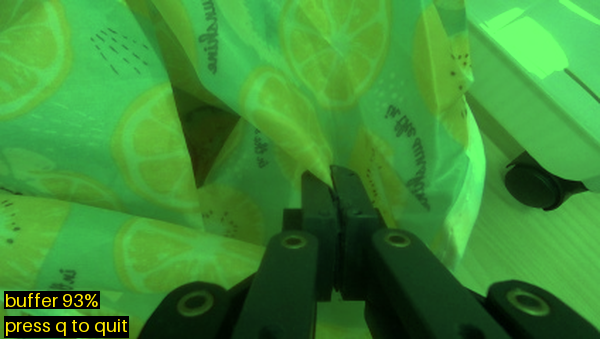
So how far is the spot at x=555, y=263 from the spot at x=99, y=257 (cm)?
around 24.7 centimetres
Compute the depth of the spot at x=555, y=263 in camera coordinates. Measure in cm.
around 19.5 centimetres
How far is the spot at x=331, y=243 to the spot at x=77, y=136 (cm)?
around 7.3 centimetres
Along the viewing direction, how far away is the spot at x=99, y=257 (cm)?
around 7.9 centimetres
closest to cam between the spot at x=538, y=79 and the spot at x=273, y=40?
the spot at x=273, y=40
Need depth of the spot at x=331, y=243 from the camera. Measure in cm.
around 7.6 centimetres
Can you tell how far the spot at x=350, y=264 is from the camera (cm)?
around 7.7 centimetres
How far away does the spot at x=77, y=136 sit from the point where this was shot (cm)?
around 8.2 centimetres
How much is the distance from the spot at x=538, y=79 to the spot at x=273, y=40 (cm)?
around 13.3 centimetres
